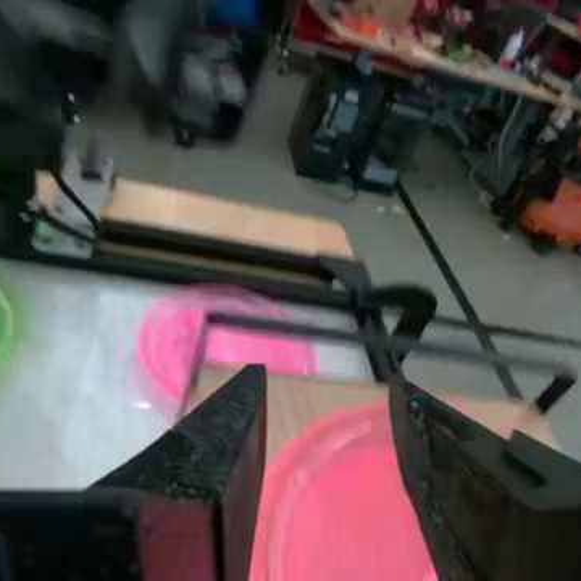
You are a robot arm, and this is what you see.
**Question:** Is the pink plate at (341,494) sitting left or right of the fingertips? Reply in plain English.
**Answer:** For the pink plate at (341,494), it's right.

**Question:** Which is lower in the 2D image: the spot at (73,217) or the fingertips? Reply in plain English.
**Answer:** The fingertips are lower in the 2D image.

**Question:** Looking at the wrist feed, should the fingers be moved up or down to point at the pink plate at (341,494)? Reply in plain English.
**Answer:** Move the hand down.

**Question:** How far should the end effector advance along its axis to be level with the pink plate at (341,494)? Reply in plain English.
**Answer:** 76 mm ahead.

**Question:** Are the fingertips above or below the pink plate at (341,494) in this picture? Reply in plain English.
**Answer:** The fingertips appear above the pink plate at (341,494) in the picture.

